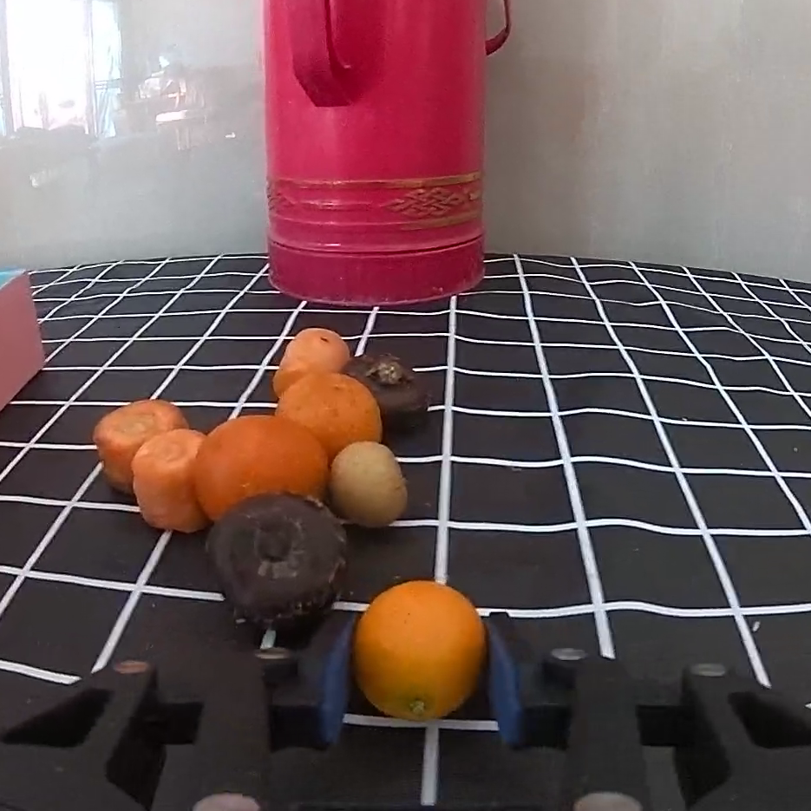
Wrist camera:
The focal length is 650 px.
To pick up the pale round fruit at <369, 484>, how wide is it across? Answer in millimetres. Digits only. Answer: 24
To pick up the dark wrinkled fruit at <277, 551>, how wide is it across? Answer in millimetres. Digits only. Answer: 36
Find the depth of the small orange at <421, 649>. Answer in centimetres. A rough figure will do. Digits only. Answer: 12
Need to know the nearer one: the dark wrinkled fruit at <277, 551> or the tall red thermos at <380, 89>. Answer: dark wrinkled fruit
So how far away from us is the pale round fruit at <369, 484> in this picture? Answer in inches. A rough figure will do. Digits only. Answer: 8
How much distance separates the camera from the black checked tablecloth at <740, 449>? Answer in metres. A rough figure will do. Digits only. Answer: 0.25
